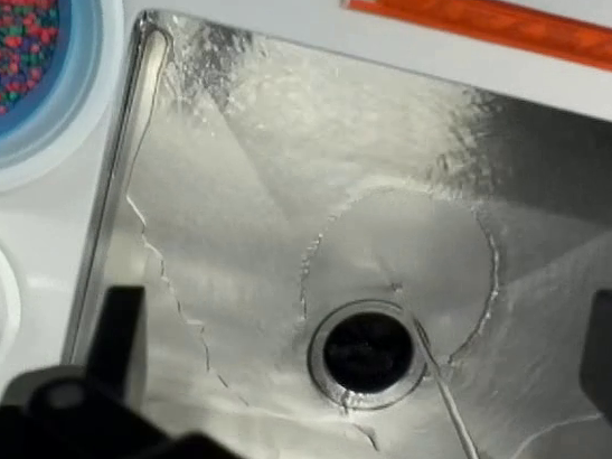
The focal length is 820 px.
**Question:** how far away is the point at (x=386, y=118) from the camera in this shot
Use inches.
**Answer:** 29.5 in

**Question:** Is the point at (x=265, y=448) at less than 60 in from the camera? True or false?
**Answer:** true

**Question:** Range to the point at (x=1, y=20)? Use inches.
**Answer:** 20.1 in

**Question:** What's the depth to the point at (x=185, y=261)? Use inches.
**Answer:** 30.3 in

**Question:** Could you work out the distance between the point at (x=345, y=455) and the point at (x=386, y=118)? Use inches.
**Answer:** 13.5 in

